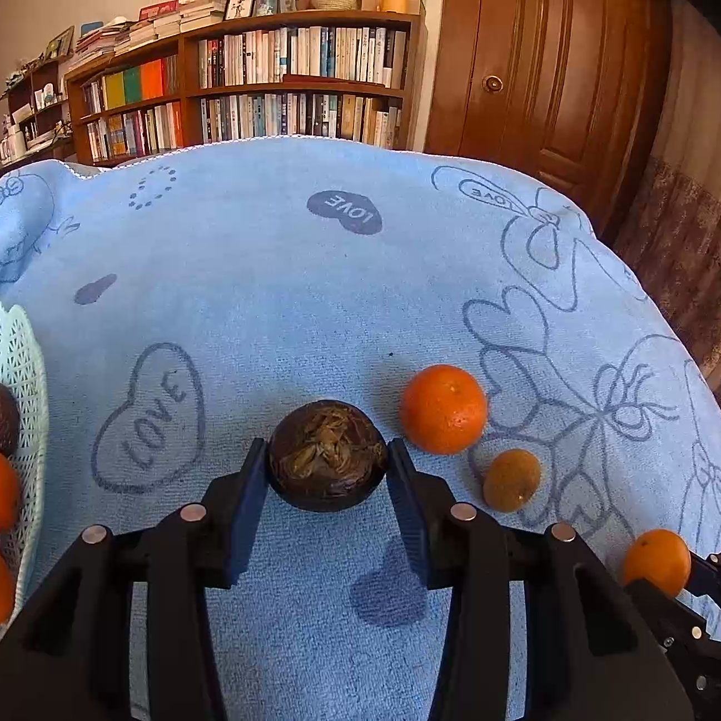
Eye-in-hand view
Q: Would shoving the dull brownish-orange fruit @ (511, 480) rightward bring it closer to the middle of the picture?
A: No
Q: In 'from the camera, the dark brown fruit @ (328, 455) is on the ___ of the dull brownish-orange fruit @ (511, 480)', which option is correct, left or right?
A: Left
